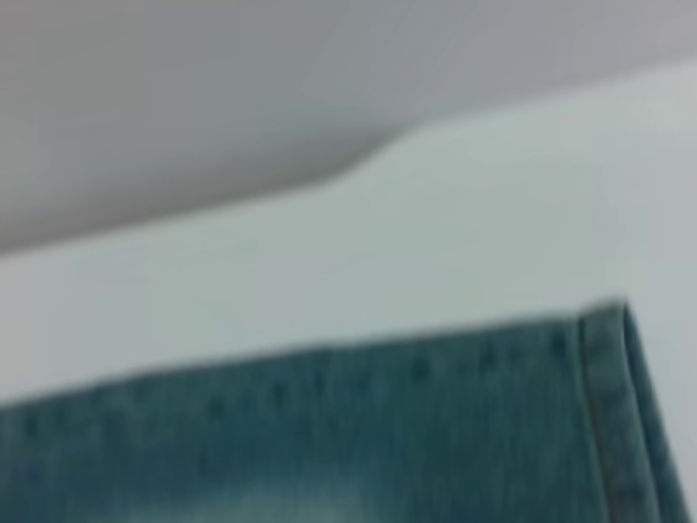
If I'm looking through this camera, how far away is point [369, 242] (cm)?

48.4 cm

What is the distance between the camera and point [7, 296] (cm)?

56.5 cm

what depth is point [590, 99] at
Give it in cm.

48.4 cm

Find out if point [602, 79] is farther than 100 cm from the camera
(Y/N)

N

